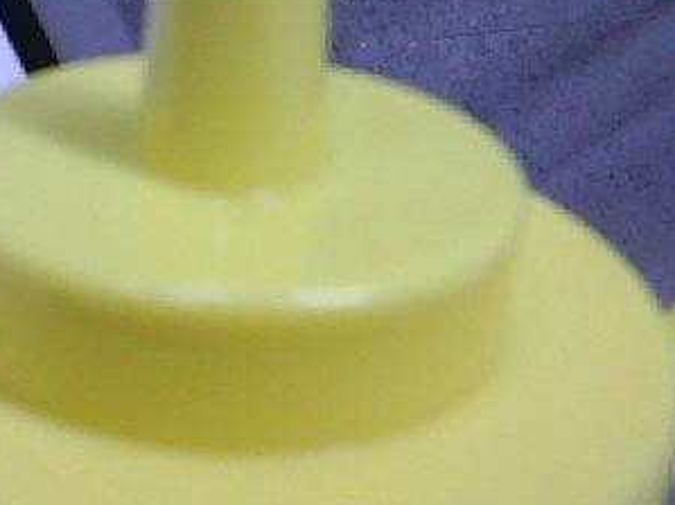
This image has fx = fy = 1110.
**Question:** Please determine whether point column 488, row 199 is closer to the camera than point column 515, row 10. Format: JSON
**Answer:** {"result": true}

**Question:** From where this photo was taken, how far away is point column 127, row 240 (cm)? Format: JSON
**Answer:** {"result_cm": 6.1}

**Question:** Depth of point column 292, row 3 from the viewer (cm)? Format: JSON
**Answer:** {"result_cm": 6.6}

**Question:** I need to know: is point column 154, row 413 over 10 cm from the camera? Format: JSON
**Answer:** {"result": false}

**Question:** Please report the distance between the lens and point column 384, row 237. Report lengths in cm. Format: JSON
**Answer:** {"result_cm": 6.5}

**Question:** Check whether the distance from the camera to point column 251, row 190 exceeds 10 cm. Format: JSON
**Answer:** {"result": false}

